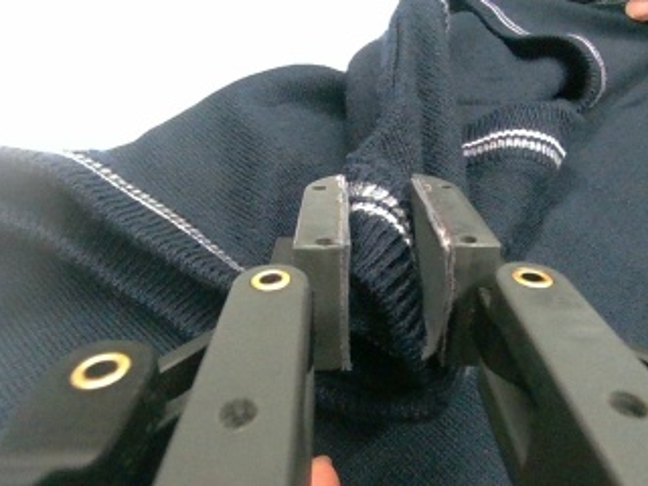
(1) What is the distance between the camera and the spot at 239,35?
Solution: approx. 25.6 centimeters
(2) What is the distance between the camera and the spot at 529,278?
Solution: approx. 7.6 centimeters
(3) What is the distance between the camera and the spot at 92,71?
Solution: approx. 21.3 centimeters
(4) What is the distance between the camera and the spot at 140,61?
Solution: approx. 22.4 centimeters
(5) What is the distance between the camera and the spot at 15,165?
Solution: approx. 11.8 centimeters
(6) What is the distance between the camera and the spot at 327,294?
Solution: approx. 8.4 centimeters
